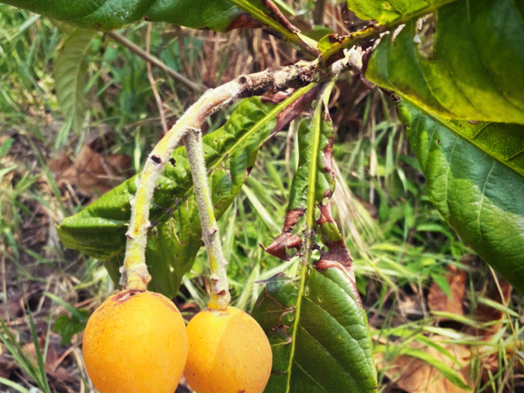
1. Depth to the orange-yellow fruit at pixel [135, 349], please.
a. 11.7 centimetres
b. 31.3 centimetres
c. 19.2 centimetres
c
